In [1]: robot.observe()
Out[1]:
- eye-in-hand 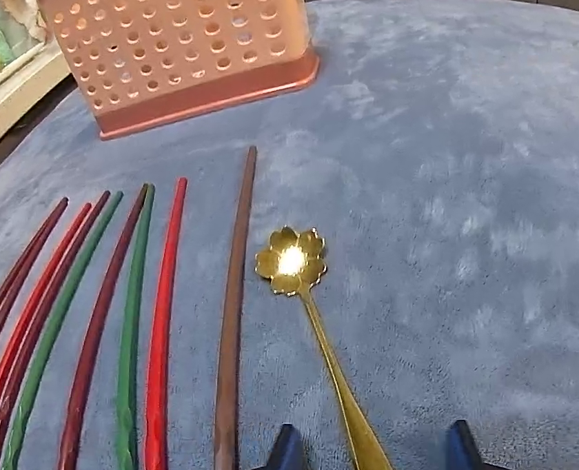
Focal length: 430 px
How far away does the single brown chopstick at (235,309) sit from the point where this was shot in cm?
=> 16.3
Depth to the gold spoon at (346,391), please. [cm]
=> 12.9
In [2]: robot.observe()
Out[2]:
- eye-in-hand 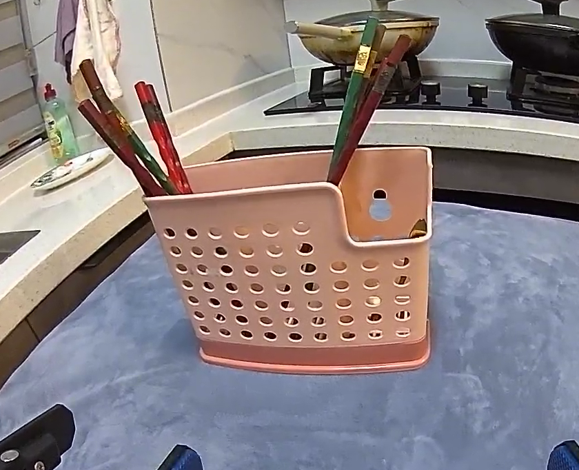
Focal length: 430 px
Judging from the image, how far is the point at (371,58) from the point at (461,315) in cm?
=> 21.4
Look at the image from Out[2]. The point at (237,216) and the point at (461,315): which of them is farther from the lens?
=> point at (461,315)
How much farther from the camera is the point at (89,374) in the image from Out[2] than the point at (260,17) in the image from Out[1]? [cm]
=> 9.0
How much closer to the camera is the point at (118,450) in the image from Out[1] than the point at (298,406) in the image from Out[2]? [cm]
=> 14.3
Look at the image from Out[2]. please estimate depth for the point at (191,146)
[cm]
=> 77.3
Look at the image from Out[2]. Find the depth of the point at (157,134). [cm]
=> 30.9
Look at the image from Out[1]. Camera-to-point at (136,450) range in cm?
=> 13.5
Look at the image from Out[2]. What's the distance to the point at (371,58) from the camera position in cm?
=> 24.8
